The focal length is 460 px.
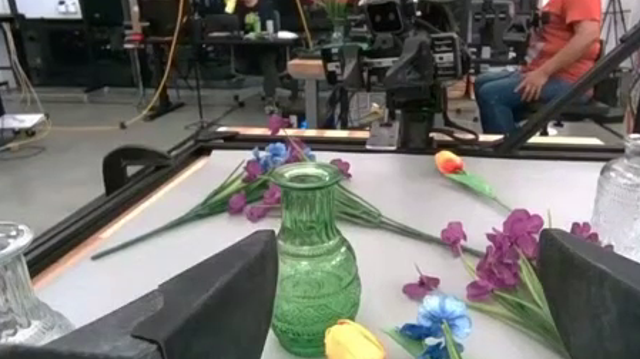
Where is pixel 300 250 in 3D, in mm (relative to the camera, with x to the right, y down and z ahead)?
(-13, 47, 312)

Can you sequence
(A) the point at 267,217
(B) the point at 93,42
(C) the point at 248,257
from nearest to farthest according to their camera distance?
(C) the point at 248,257 → (A) the point at 267,217 → (B) the point at 93,42

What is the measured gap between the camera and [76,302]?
1.374ft

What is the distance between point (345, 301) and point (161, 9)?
4.25 m

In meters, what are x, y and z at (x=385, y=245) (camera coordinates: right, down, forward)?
(0.070, 0.070, 0.486)

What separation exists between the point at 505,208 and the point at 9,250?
501mm

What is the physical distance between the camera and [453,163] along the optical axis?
0.67m

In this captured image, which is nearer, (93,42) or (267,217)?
(267,217)

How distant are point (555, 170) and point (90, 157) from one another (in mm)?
3422

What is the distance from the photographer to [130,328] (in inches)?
2.57

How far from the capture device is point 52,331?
0.26m

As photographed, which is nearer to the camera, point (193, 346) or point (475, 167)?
point (193, 346)

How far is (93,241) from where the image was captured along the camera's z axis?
0.52m

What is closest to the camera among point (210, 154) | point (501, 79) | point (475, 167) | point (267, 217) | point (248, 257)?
point (248, 257)

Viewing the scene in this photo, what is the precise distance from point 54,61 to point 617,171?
5.15 m

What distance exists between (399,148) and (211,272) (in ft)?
2.30

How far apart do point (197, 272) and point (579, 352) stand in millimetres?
74

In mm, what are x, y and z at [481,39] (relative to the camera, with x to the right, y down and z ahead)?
(757, -660, 2093)

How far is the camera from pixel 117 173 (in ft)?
2.31

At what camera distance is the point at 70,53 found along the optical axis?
456.3 cm

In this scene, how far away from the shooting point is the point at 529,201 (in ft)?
1.88

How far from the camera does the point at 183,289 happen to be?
7.7cm

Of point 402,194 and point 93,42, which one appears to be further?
point 93,42
